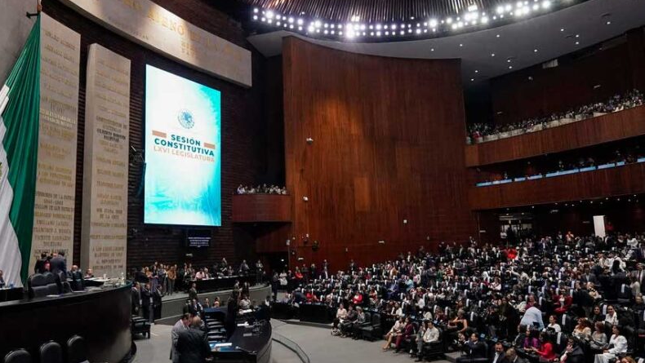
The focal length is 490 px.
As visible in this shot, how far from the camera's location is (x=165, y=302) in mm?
13436

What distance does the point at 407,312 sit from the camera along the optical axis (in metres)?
12.2

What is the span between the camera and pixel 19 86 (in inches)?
425

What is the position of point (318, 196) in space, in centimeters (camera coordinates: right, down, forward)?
(-17, 70, 2158)

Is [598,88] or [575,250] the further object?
[598,88]

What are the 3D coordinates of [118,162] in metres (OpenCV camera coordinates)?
(-6.13, -0.56, 14.60)

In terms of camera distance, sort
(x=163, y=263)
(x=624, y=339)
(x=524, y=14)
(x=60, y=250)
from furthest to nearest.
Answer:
(x=524, y=14) > (x=163, y=263) > (x=60, y=250) > (x=624, y=339)

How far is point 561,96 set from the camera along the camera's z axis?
2560cm

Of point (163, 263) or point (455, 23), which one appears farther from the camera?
point (455, 23)

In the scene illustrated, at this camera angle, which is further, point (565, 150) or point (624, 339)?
point (565, 150)

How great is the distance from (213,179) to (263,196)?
2.35 meters

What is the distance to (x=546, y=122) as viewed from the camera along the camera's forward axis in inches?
915

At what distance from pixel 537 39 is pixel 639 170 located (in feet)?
25.2

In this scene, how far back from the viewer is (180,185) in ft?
56.0

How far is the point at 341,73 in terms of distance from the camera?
23423mm

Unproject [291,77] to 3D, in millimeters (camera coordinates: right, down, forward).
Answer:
(-1351, -4528, 21567)

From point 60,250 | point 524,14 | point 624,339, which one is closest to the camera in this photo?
point 624,339

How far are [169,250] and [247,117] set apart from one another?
23.8 ft

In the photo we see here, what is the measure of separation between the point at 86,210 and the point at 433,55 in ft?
60.2

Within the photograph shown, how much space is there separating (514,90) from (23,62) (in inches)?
947

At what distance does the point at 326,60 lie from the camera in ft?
75.2

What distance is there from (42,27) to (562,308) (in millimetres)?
13691

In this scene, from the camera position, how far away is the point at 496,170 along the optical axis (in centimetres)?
2562
